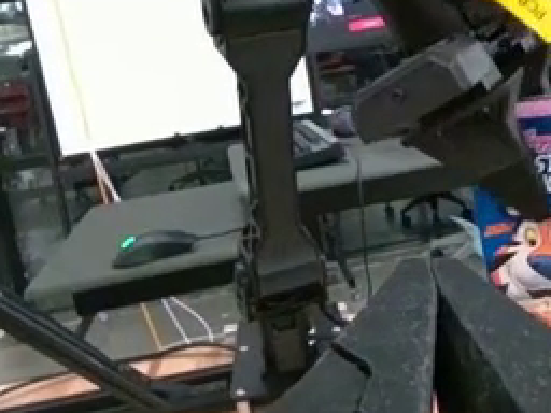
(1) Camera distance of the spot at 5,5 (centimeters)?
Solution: 367 centimeters
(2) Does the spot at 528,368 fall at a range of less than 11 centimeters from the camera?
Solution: Yes
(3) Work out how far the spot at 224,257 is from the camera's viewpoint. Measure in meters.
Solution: 1.11 meters
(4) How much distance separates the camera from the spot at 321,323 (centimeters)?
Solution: 77 centimeters
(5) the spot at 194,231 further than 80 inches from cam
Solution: No
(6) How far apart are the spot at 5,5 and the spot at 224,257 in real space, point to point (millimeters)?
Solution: 3059 millimeters
